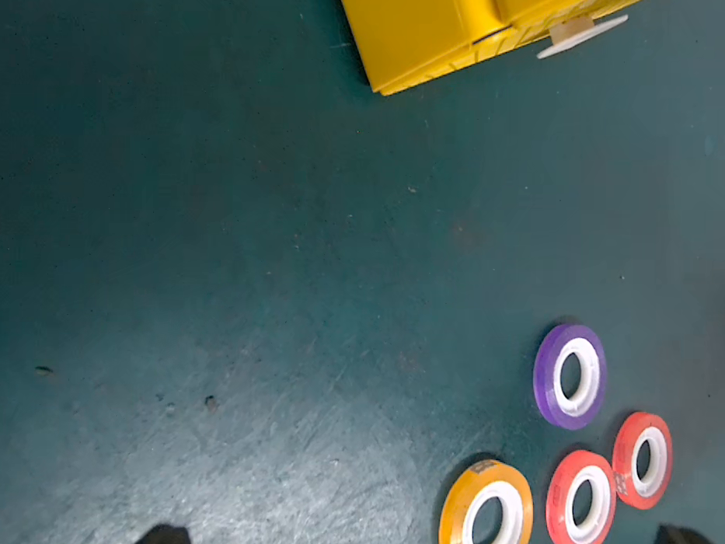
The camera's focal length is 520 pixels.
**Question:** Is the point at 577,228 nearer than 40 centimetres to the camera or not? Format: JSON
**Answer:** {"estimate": true}

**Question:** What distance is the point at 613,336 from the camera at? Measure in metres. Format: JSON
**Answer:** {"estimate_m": 0.293}

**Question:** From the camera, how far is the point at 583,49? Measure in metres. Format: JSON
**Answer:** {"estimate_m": 0.277}

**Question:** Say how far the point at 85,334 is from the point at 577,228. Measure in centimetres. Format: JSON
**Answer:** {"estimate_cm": 23.3}

